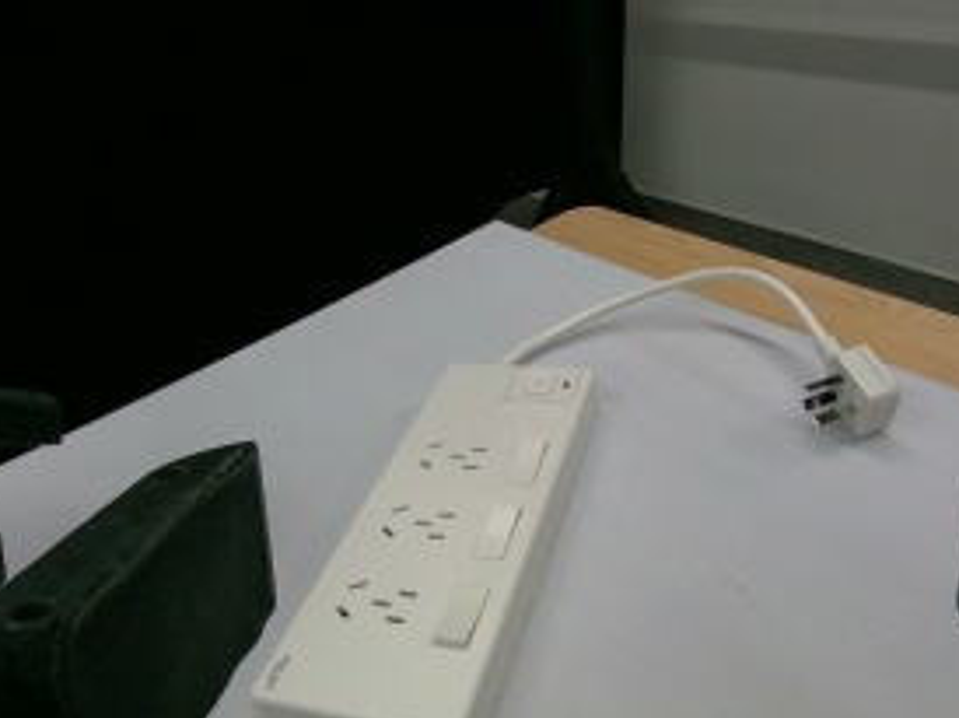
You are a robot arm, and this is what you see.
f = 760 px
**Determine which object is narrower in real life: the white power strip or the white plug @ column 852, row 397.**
the white plug

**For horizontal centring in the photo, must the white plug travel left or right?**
left

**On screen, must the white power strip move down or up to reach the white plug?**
up

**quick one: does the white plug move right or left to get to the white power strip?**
left

